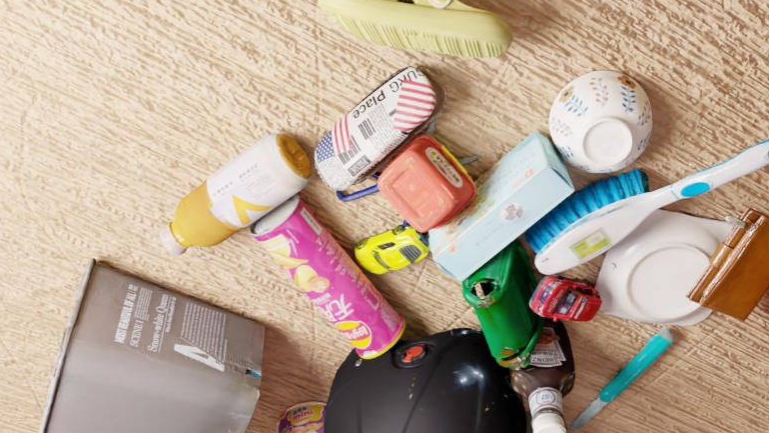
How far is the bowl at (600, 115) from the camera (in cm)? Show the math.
Edge pixels: (548, 122), (652, 122)
True size ≈ 11.2 cm
Apparent size = 652 - 548 = 104 px
Focal length ≈ 920 px
Depth = focal length · true size / apparent size = 920 · 11.2 / 104 = 99.1 cm
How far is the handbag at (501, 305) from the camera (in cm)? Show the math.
Edge pixels: (480, 267), (528, 364)
True size ≈ 12.8 cm
Apparent size = √((528 - 480)² + (364 - 267)²) = 108 px
Depth = focal length · true size / apparent size = 920 · 12.8 / 108 = 109.0 cm
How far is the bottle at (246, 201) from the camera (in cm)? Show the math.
Edge pixels: (163, 245), (304, 150)
True size ≈ 18.8 cm
Apparent size = √((304 - 163)² + (245 - 150)²) = 170 px
Depth = focal length · true size / apparent size = 920 · 18.8 / 170 = 101.7 cm
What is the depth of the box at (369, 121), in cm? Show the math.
Edge pixels: (321, 179), (430, 78)
True size ≈ 15.5 cm
Apparent size = √((430 - 321)² + (179 - 78)²) = 149 px
Depth = focal length · true size / apparent size = 920 · 15.5 / 149 = 95.7 cm
